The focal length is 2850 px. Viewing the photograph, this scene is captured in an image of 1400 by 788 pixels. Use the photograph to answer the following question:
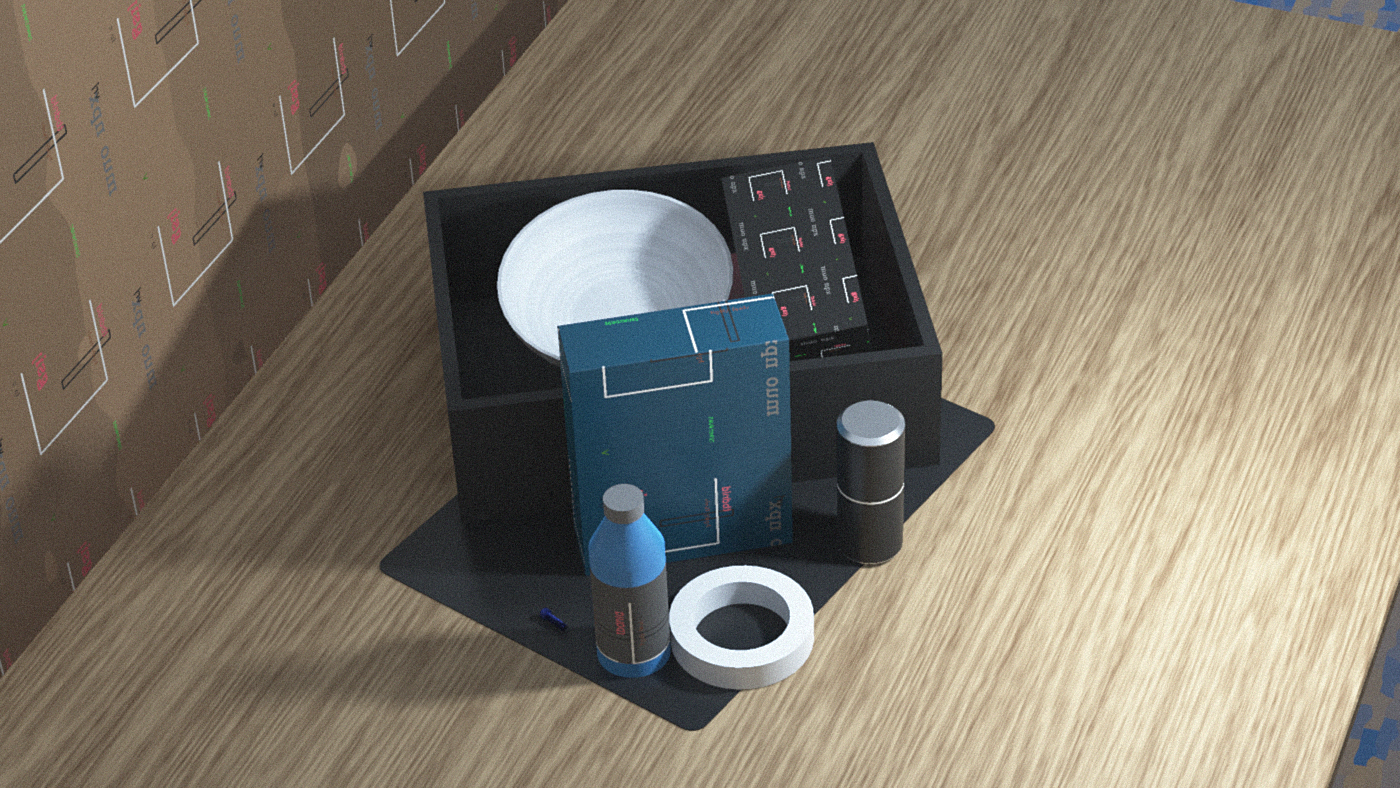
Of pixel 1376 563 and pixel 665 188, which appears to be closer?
pixel 1376 563

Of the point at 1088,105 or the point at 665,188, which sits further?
the point at 1088,105

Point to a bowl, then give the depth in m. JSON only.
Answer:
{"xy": [609, 264], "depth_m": 2.440}

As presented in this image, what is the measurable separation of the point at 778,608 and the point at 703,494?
10.8cm

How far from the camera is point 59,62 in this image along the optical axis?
2.27 meters

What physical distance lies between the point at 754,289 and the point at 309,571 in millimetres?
427

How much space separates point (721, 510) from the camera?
7.448 feet

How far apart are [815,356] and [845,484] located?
0.454ft

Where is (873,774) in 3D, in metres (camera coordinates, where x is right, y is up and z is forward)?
(0.129, -0.282, 2.116)

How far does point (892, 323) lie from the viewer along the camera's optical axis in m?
2.46

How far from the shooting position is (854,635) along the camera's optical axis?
222.8 cm

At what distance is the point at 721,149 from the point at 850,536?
589 millimetres

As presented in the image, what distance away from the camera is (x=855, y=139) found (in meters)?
2.74

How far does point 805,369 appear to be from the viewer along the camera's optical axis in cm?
228.8

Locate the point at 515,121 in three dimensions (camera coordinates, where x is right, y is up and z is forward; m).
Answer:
(-0.180, 0.266, 2.782)

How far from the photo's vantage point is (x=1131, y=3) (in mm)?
2905

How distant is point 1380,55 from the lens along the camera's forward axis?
281.8cm

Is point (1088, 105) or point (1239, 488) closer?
point (1239, 488)
